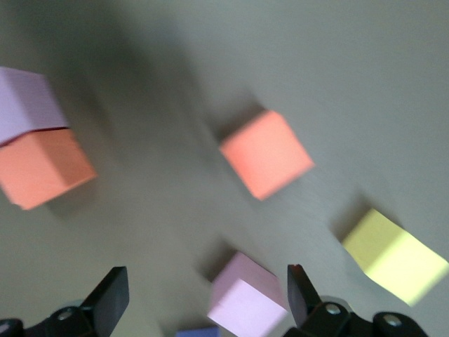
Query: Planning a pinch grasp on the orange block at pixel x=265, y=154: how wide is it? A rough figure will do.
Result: 6cm
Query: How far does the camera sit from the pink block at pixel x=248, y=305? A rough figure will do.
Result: 29cm
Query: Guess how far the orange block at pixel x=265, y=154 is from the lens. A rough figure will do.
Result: 25cm
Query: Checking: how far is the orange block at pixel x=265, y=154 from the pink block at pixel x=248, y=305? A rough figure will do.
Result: 16cm
